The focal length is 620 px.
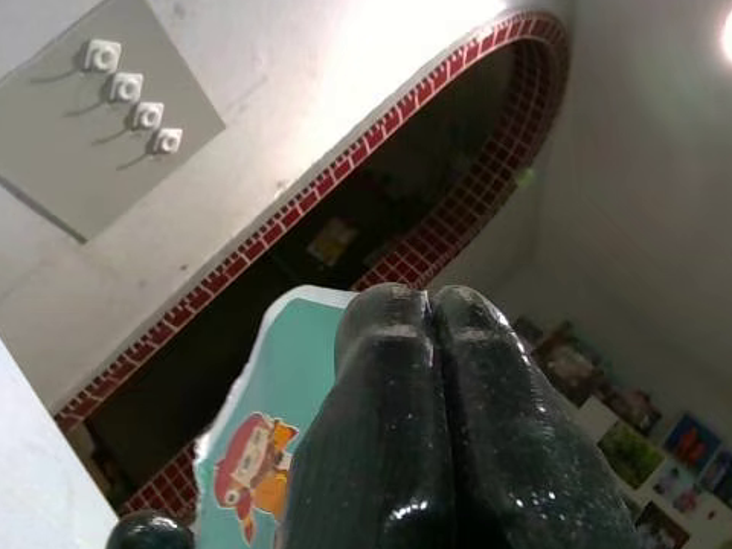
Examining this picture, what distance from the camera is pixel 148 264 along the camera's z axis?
114.1 cm

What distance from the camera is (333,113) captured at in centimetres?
125.3

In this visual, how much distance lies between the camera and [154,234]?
1.103 metres

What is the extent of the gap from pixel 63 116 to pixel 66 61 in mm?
79

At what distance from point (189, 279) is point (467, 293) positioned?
1.206 metres

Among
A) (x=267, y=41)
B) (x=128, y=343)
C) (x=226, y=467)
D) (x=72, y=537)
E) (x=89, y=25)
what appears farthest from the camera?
(x=128, y=343)

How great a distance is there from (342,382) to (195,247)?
118.6cm

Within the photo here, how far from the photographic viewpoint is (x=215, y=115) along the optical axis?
1.019m

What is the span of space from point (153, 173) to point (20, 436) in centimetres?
52.4

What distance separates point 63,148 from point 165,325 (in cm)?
47.1

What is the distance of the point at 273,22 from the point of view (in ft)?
3.222

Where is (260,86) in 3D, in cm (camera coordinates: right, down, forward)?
(-18.3, -32.3, 105.4)

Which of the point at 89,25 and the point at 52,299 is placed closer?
the point at 89,25

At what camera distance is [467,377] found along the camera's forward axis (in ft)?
0.227

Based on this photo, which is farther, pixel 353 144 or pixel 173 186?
pixel 353 144

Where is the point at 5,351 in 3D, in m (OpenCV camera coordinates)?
(-0.437, 0.093, 0.750)

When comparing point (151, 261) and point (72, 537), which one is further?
point (151, 261)

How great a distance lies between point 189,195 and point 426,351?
109.0cm

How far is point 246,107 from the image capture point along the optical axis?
3.483 feet

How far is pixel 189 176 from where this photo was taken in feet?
3.505

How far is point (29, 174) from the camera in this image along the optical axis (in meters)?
0.857

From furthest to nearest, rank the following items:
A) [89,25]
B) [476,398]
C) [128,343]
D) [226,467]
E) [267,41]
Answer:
[128,343]
[267,41]
[89,25]
[226,467]
[476,398]

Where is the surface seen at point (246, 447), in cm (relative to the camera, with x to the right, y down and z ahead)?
(-2.7, 3.8, 13.7)
